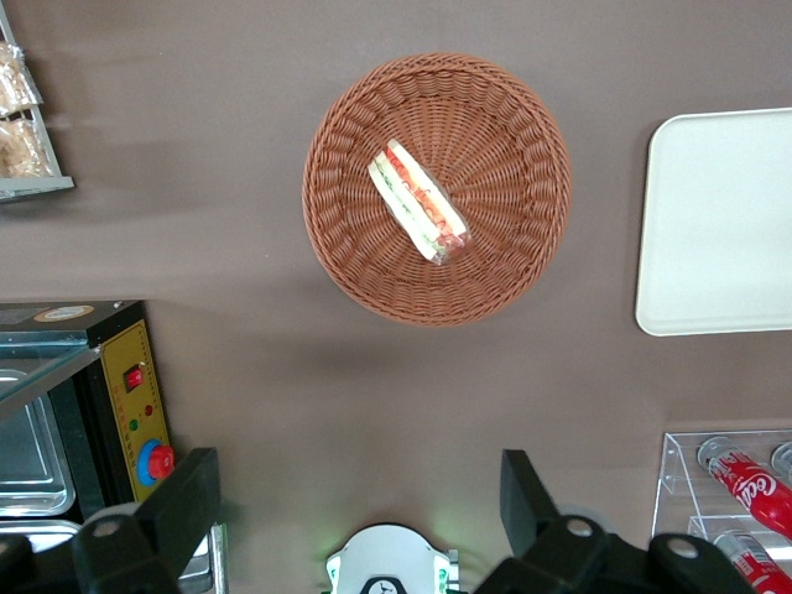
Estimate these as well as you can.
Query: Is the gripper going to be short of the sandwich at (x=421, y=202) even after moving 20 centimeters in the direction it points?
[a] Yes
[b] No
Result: a
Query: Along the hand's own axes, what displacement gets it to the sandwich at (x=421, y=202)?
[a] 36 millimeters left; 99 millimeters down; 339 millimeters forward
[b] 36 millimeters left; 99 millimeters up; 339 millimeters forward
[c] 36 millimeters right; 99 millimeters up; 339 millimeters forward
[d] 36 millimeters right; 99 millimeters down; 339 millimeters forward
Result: c
